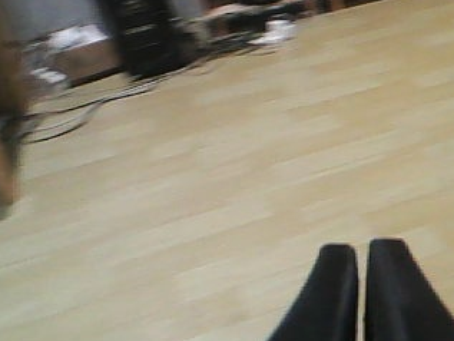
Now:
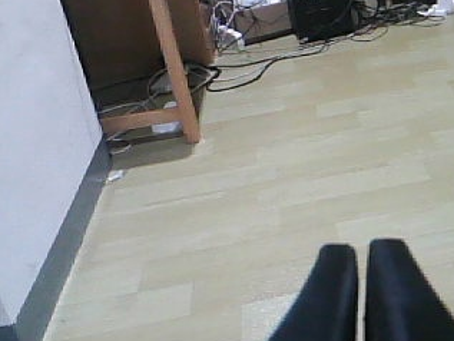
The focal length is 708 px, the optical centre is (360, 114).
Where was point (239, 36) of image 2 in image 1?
[57, 80]
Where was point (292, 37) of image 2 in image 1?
[119, 77]
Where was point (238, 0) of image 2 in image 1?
[51, 42]
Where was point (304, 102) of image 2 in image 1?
[133, 146]
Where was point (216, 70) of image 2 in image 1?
[33, 119]
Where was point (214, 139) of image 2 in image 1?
[35, 196]
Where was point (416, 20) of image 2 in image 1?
[250, 49]
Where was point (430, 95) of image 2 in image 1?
[266, 127]
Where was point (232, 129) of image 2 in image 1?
[53, 184]
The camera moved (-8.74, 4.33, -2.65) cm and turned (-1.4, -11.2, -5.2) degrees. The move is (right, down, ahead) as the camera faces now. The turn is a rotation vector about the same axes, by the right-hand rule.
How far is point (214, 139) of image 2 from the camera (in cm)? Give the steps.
In image 1: (35, 196)
Lens distortion: small
Without the rotation = (35, 196) rotated by (1.4, 11.2, 5.2) degrees = (186, 152)
Shift in x = 186 - 214 = -28 px
Pixels from centre = 186 - 360 = -174 px
Depth = (focal length * move right - pixels from centre * move ahead) / shift = (708 * (-8.74) - (-174) * (-2.65)) / (-28) = (-6187.92 - 461.1) / (-28) = -6649.02 / (-28) = 237.5 cm
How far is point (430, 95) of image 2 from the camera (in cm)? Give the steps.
In image 1: (266, 127)
Lens distortion: small
Without the rotation = (266, 127) rotated by (1.4, 11.2, 5.2) degrees = (405, 107)
Shift in x = 405 - 430 = -25 px
Pixels from centre = 405 - 360 = 45 px
Depth = (focal length * move right - pixels from centre * move ahead) / shift = (708 * (-8.74) - 45 * (-2.65)) / (-25) = (-6187.92 - (-119.25)) / (-25) = -6068.67 / (-25) = 242.7 cm
